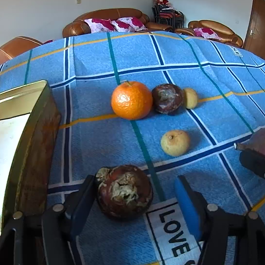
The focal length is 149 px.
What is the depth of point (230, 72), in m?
0.24
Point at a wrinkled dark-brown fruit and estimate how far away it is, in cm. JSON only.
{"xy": [124, 190], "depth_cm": 9.2}
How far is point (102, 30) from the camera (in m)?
1.68
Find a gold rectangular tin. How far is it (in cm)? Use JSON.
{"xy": [18, 129], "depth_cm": 15.2}
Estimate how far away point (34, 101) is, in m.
0.16
